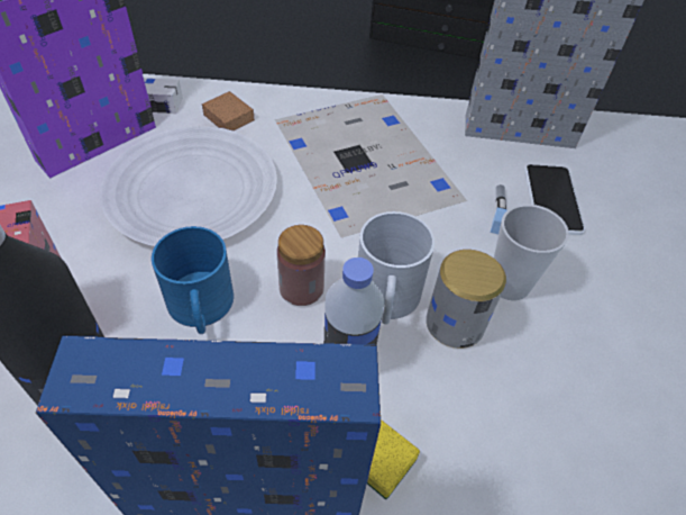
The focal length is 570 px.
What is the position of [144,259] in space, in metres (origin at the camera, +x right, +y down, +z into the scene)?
(-0.279, 0.002, 0.782)

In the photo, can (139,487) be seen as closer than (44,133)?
Yes

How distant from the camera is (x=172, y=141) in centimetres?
92.1

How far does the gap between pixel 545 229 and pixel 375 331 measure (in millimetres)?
273

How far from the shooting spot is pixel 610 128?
1.01 m

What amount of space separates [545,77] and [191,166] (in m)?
0.56

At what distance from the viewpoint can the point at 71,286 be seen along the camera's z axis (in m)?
0.47

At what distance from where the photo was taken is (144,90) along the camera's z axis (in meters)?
0.90

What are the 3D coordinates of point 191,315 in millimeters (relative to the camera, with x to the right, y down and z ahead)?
(-188, 71, 695)

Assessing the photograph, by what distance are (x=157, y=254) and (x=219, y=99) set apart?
0.41 meters

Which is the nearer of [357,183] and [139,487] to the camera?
[139,487]

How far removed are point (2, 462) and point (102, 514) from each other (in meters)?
0.13

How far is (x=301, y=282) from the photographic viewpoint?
699mm

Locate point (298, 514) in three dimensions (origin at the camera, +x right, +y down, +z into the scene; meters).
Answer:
(-0.038, 0.217, 0.483)

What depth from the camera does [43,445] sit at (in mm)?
609

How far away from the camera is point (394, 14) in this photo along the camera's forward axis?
2530 millimetres

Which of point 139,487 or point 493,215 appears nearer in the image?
point 139,487

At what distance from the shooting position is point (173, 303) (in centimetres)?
68.2

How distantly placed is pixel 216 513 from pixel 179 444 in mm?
153

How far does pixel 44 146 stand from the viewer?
2.740ft

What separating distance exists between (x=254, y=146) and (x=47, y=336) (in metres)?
0.53
